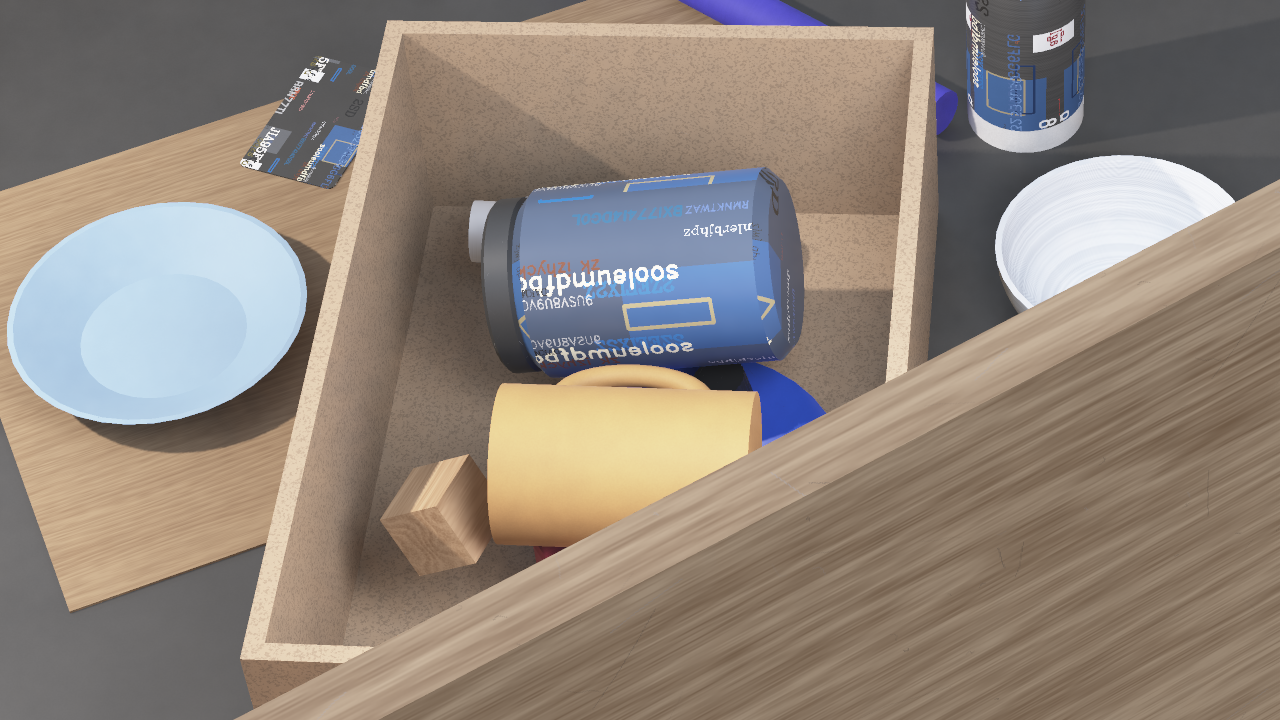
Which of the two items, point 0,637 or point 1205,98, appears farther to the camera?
point 1205,98

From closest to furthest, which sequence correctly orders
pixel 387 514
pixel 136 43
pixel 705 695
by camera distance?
pixel 705 695, pixel 387 514, pixel 136 43

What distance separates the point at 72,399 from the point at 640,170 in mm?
296

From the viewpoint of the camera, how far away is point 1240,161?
1.708m

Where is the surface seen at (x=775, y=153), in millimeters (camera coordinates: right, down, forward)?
(66, -100, 1675)

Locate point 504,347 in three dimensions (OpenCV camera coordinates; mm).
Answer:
(-62, -6, 1572)

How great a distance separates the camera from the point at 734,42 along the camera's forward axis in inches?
63.89

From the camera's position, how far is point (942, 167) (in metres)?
1.723

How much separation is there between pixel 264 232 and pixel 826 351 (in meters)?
0.285

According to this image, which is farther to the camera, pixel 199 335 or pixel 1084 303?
pixel 199 335

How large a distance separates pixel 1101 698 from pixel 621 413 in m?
0.483

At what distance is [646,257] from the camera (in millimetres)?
1540

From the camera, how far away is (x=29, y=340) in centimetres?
166.9

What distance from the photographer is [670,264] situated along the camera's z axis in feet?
5.045

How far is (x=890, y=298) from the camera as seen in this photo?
1.661 meters

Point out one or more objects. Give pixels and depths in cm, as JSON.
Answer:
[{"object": "card", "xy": [315, 125], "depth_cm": 177.8}, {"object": "mug", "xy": [606, 448], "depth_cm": 145.8}]

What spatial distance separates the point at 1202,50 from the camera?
69.43 inches

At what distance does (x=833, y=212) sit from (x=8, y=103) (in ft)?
1.458
